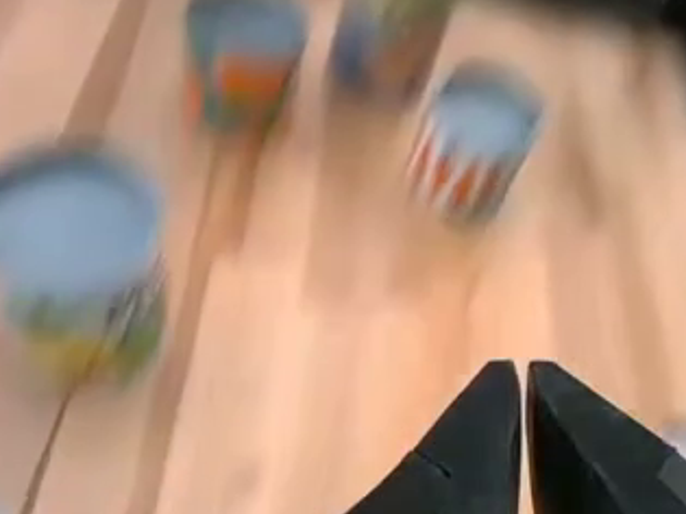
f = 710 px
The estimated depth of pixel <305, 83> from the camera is 427 mm.
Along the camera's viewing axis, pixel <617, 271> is 391 mm out.
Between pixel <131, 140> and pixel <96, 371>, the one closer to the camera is pixel <96, 371>.
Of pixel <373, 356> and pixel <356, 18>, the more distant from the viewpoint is pixel <356, 18>.
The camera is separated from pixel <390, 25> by 408 mm.
